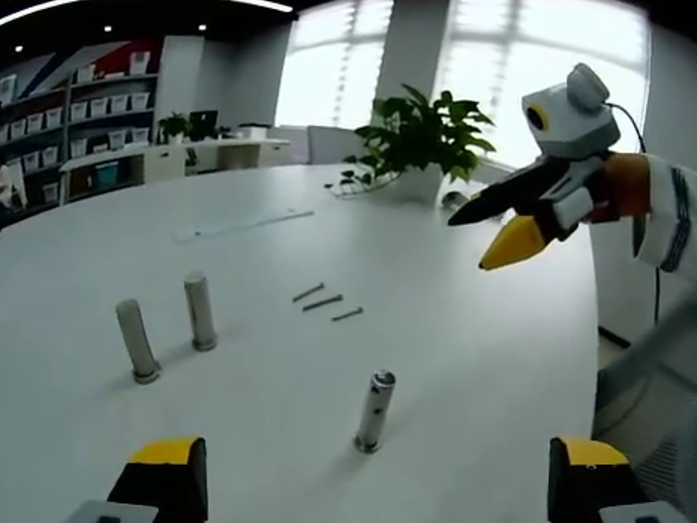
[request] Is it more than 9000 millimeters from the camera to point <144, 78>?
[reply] no
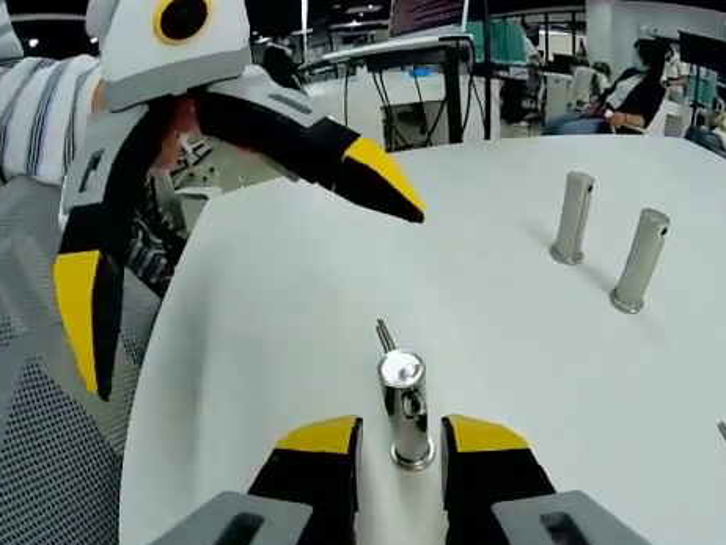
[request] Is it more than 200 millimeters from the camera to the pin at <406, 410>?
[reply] no
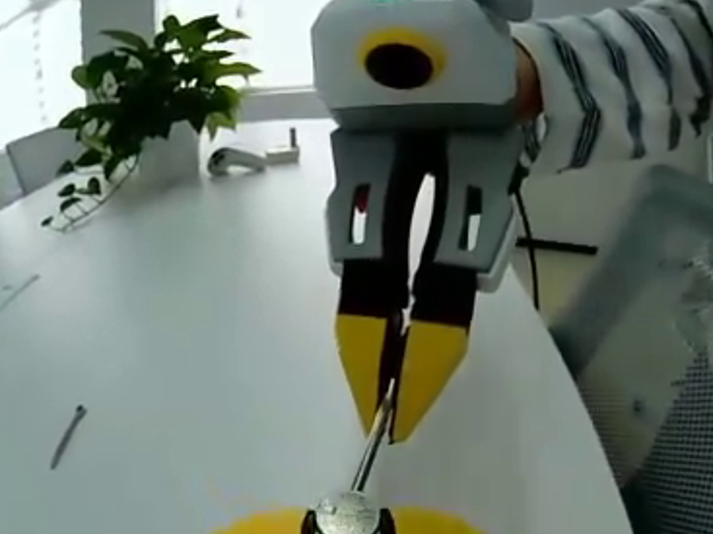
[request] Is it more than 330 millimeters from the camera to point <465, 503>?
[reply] no
